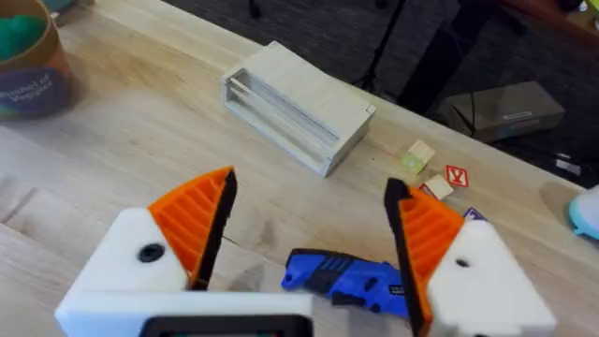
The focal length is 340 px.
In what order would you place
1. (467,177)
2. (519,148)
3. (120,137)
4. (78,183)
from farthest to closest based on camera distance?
(519,148) > (467,177) > (120,137) > (78,183)

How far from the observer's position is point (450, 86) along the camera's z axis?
78.99 inches

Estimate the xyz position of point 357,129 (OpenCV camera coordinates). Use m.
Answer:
(0.071, -0.045, 0.447)

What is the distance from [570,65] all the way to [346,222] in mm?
2714

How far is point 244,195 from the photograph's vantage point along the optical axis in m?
0.422

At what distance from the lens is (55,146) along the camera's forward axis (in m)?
0.414

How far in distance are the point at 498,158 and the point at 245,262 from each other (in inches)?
16.23

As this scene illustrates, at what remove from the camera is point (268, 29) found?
199.8 centimetres

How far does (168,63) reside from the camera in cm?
51.8

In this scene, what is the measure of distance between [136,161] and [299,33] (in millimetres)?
1795

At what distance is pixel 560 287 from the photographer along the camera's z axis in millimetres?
430

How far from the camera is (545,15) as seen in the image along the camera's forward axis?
3.420 ft

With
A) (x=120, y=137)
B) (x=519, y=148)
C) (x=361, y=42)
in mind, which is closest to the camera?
(x=120, y=137)

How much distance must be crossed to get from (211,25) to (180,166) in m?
0.282

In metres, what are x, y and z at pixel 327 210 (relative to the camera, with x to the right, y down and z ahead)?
(0.030, 0.059, 0.432)

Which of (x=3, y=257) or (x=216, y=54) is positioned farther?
(x=216, y=54)

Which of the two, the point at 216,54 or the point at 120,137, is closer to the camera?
the point at 120,137

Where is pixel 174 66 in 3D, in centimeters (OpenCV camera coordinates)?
(-19.5, -14.6, 51.7)

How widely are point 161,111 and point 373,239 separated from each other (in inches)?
12.92

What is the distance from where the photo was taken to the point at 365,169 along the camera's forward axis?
0.475 meters

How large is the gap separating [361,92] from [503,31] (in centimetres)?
243.7

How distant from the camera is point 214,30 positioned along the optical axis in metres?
0.577

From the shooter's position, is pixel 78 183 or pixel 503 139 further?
pixel 503 139
